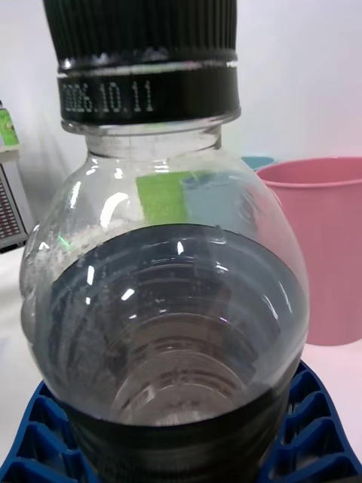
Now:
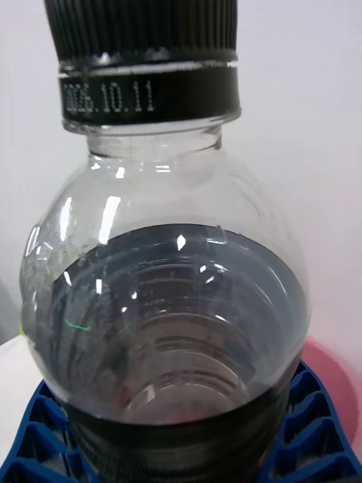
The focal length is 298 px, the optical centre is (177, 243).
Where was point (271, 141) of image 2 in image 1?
out of view
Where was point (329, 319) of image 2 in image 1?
out of view
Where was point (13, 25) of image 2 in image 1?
out of view
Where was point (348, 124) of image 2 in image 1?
out of view
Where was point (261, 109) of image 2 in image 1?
out of view
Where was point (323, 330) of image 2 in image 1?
out of view
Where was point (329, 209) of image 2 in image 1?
out of view
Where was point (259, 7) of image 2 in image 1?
out of view
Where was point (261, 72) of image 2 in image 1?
out of view
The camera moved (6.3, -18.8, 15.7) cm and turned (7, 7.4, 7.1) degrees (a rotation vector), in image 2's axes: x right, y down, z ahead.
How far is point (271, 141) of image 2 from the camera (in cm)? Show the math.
In image 1: out of view, so can't triangulate
Depth ≈ 24.4 cm
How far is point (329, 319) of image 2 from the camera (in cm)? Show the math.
In image 1: out of view, so can't triangulate
Depth ≈ 26.9 cm
